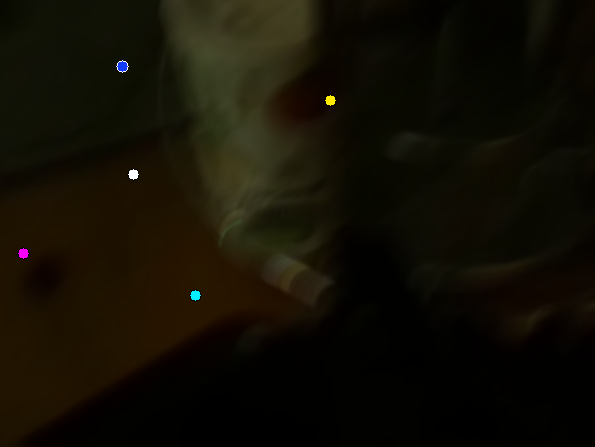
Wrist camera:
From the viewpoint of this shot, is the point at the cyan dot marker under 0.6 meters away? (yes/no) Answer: yes
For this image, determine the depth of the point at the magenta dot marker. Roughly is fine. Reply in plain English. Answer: The camera is 0.25 meters from the point at the magenta dot marker.
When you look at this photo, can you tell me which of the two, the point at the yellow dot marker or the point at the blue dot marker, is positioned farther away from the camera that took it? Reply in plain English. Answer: The point at the blue dot marker is farther.
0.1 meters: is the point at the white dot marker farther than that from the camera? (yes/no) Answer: yes
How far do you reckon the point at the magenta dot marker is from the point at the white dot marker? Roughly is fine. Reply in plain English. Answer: I'd say 0.05 meters.
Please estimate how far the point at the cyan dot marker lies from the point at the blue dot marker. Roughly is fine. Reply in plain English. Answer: Somewhere around 0.10 meters.
